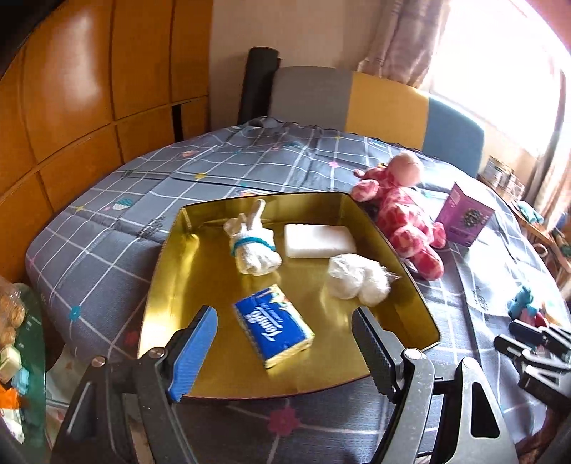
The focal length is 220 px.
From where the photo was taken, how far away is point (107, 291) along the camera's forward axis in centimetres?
23.9

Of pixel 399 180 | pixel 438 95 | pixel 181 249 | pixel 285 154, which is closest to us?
pixel 181 249

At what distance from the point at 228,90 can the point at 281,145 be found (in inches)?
33.86

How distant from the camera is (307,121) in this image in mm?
890

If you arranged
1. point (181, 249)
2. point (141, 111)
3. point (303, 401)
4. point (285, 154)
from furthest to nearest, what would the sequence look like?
1. point (141, 111)
2. point (285, 154)
3. point (181, 249)
4. point (303, 401)

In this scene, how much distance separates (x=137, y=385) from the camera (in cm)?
5.0

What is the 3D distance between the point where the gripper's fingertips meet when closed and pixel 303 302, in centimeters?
12.6

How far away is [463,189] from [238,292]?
452 millimetres

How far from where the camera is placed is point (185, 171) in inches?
20.13

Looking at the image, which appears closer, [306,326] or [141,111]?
[306,326]

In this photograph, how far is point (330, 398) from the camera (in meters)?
0.171

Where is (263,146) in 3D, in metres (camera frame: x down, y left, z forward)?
(-0.340, 0.067, 0.670)

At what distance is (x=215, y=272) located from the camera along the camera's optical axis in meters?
0.282

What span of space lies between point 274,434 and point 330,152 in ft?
2.369

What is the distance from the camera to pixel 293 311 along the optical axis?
0.212 metres

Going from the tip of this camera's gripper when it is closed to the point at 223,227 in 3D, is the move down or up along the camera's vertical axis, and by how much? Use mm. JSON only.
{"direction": "up", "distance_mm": 71}

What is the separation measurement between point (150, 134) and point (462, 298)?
1.230 metres

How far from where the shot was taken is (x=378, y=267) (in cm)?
23.6

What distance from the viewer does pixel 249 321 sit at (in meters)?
0.202

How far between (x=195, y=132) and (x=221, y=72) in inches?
17.41

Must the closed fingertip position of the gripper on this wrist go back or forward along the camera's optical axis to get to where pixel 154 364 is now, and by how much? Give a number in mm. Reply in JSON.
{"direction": "back", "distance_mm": 68}

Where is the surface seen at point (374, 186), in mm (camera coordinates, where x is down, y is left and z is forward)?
(-97, -141, 310)

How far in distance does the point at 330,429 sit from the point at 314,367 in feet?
0.222

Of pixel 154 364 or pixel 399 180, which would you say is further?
pixel 399 180

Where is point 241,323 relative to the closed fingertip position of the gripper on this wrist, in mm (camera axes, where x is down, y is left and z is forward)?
(43, 44, 87)

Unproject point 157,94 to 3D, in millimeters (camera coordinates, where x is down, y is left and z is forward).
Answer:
(-734, 598, 720)

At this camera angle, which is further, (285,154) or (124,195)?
(285,154)
